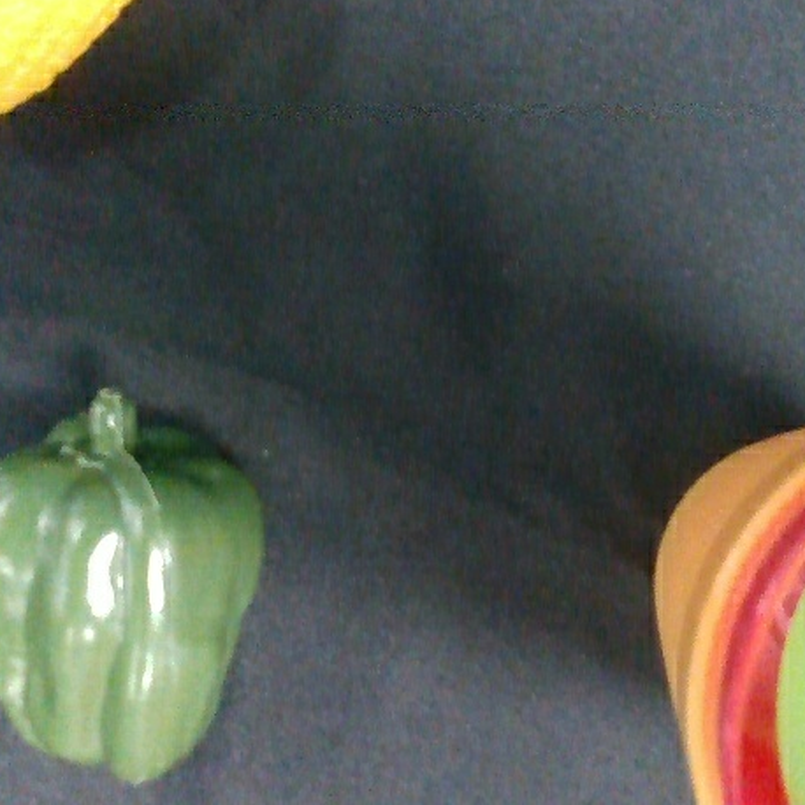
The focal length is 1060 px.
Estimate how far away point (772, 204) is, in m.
0.20
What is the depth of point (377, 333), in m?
0.21
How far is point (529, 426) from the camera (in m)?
0.21
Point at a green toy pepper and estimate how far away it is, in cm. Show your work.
Pixel: (109, 542)
Endpoints: (38, 747), (153, 428)
Apparent span = √((153 - 38)² + (747 - 428)²) = 339 px
Physical span ≈ 5.6 cm
Depth = focal length · physical span / apparent span = 1060 · 5.6 / 339 = 17.5 cm
